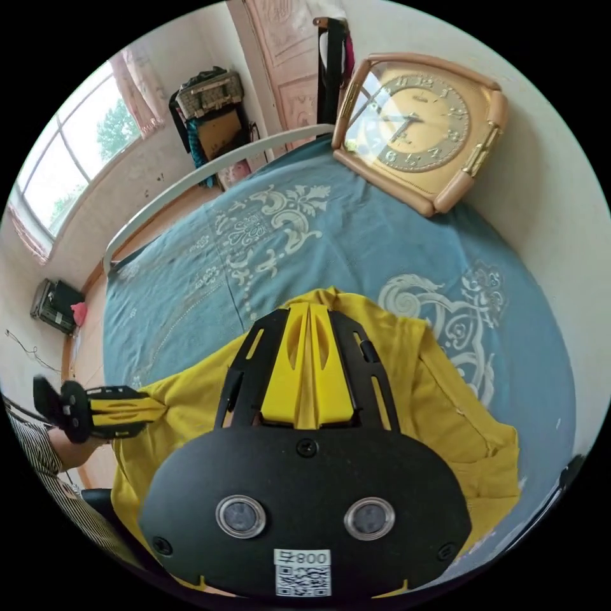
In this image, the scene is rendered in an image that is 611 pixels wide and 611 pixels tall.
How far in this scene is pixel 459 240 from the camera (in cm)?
24.1

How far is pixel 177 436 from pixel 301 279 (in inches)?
12.10

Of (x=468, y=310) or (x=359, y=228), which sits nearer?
(x=468, y=310)

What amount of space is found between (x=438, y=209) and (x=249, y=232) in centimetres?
36.4

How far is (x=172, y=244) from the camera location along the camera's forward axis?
0.36 meters

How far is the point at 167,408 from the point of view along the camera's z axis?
0.20 m

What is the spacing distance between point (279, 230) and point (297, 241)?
0.05 m

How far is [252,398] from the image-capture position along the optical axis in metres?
0.06

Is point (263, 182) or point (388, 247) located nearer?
point (388, 247)

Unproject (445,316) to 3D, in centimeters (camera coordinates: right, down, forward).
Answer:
(19.4, 0.9, 20.5)

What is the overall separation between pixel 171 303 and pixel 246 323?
18.2 centimetres

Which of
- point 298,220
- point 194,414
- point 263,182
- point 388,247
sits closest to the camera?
point 194,414

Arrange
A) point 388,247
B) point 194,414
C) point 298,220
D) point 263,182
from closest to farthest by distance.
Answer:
1. point 194,414
2. point 388,247
3. point 298,220
4. point 263,182

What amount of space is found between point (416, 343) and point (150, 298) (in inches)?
19.42

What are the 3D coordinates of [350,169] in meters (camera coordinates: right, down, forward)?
(0.110, -0.361, 0.366)

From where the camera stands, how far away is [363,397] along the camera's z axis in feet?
0.21

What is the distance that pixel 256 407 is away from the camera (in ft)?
0.20

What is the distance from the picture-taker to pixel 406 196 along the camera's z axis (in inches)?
11.02

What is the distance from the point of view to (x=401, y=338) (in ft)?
0.62

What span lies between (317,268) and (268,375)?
0.22 metres

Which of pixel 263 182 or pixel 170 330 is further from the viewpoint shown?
pixel 263 182

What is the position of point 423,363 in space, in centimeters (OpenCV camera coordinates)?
(14.0, 6.3, 18.3)

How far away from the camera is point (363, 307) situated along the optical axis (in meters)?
0.20
